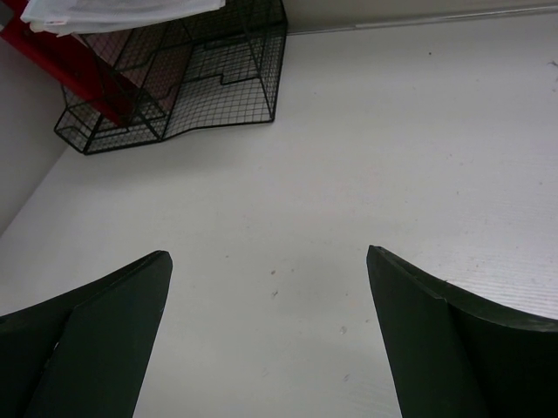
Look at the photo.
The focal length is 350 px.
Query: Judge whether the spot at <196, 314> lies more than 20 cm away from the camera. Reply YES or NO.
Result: YES
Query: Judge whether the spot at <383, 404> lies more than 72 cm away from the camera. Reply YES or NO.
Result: NO
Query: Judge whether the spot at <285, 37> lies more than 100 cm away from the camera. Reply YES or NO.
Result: NO
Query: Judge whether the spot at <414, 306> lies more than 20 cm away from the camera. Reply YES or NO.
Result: NO
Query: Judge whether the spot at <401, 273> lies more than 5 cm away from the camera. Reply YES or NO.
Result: YES
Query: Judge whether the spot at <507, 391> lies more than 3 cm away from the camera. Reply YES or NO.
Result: YES
